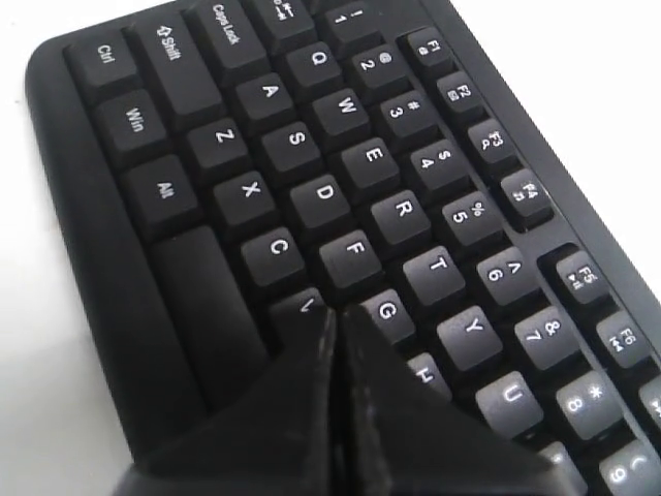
Q: The keyboard located at (260,160) closer than 4 cm to the fingertips? True or false?
A: false
